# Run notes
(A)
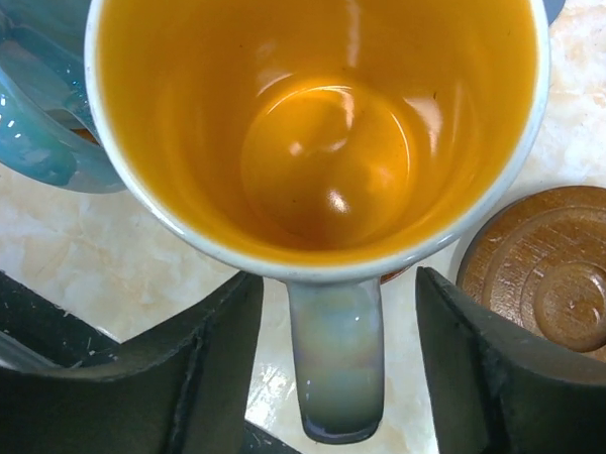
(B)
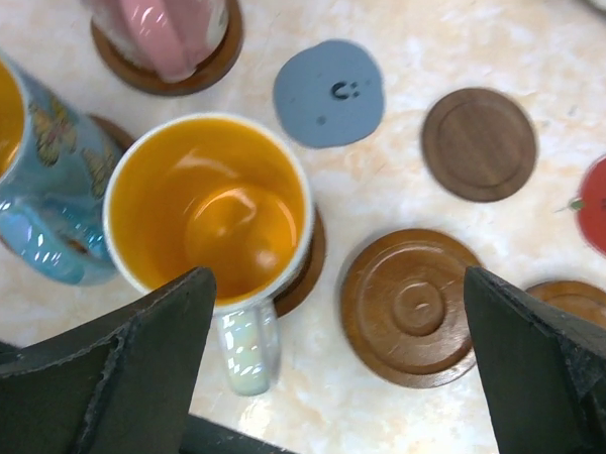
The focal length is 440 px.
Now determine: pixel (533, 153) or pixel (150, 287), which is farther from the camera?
pixel (533, 153)

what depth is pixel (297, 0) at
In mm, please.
342

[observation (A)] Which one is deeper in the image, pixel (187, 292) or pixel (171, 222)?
pixel (187, 292)

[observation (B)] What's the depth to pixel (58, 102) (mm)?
227

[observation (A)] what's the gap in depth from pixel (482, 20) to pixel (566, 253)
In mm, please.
95

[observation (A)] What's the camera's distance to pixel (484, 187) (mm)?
80

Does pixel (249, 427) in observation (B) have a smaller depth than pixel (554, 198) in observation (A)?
no

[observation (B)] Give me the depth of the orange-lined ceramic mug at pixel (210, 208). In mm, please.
306

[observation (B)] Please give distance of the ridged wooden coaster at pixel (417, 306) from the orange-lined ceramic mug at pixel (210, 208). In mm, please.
159

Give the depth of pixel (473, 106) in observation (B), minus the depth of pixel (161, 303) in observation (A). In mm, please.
113

